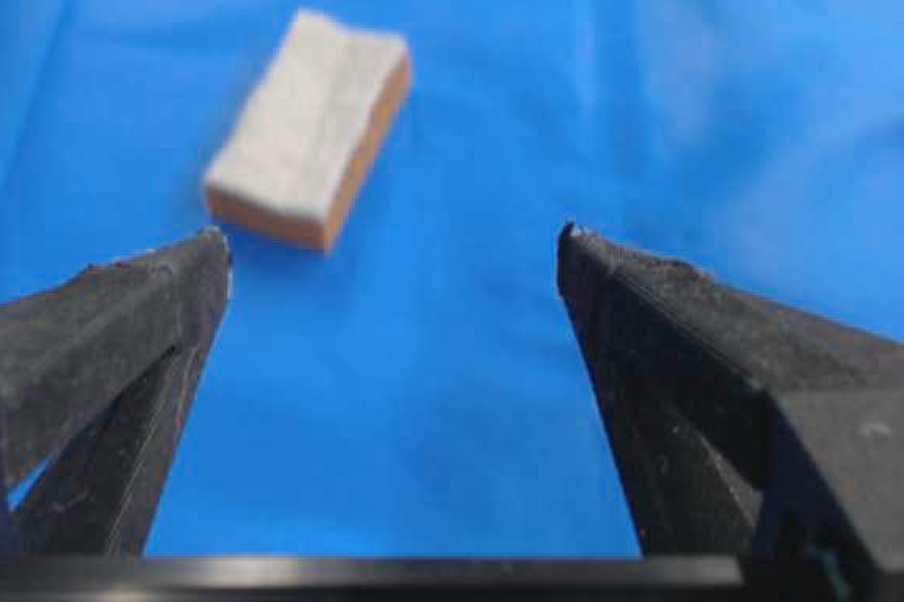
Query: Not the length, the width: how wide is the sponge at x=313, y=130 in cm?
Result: about 6.3 cm
